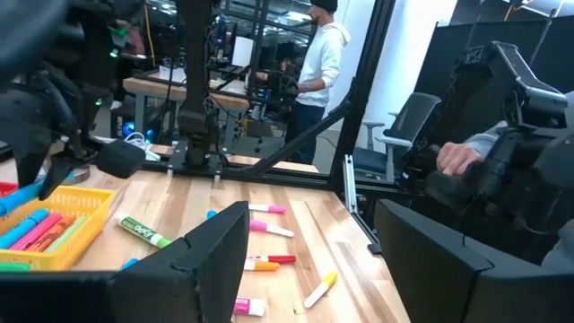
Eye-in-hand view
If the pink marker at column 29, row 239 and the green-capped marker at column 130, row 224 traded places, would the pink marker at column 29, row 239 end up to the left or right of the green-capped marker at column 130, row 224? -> right
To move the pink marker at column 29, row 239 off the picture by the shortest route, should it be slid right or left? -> left
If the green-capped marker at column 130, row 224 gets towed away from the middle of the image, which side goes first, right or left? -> left
